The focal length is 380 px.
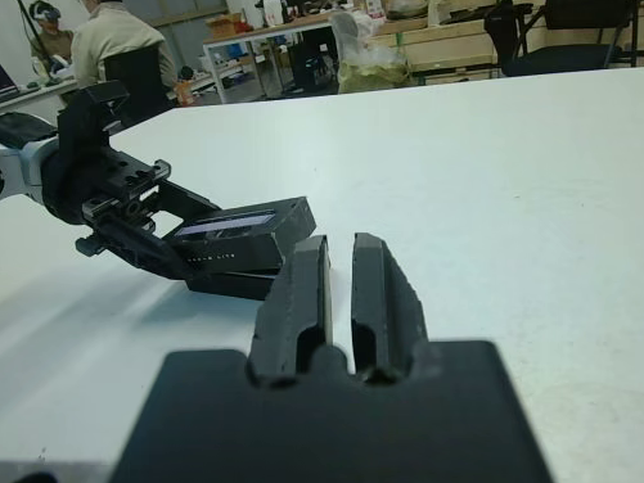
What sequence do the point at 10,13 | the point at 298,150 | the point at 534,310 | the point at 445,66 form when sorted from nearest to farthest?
the point at 534,310
the point at 298,150
the point at 445,66
the point at 10,13

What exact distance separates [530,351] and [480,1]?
2932mm

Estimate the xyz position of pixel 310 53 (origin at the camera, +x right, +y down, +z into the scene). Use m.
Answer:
(-0.106, -1.786, 3.727)

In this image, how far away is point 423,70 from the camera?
2.632m

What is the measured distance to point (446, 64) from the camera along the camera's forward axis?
2.541 m

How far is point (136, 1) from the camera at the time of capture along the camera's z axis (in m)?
4.228

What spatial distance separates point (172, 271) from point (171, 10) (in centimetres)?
523.7

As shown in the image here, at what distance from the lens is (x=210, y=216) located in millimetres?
309

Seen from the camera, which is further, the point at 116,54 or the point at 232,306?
the point at 116,54

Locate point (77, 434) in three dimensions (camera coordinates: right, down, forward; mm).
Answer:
(-134, 107, 210)

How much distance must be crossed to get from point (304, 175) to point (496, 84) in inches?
15.46

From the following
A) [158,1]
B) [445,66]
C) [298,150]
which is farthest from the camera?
[158,1]

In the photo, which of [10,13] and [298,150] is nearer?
[298,150]

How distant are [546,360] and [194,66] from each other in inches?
210.24

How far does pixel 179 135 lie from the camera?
76.9cm

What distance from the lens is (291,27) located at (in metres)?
3.074

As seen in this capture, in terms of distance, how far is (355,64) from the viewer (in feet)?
8.575

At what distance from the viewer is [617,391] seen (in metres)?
0.165

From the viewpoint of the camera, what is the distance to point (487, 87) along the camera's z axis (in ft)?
2.022

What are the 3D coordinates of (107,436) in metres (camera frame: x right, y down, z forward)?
(-0.116, 0.105, 0.205)

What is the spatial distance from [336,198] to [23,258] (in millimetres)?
345

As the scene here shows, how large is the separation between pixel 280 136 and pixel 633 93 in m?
0.485

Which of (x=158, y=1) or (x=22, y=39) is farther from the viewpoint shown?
(x=158, y=1)
